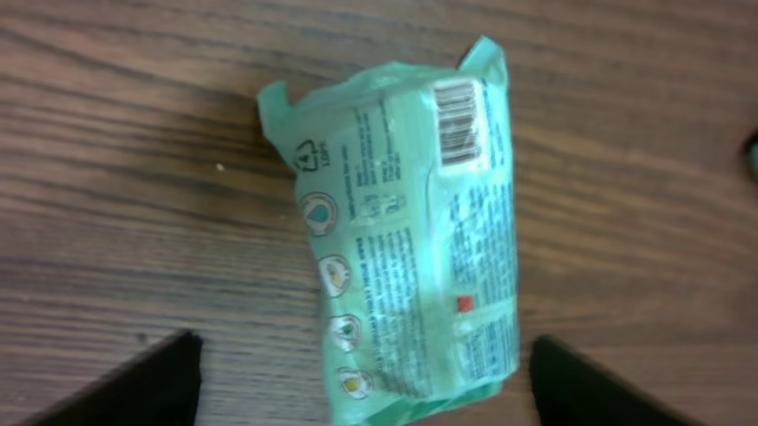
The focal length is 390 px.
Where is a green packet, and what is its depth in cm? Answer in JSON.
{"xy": [391, 141], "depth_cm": 11.0}
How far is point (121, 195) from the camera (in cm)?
12.6
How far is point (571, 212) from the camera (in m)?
0.157
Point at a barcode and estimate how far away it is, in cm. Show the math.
Pixel: (456, 96)
Edge pixels: (454, 81), (462, 163)
Apparent size = √((462 − 454)² + (163 − 81)²) = 82 px
True size ≈ 2.5 cm
Distance from the camera = focal length × true size ÷ apparent size = 390 × 2.5 ÷ 82 = 11.9 cm
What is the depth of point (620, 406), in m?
0.062
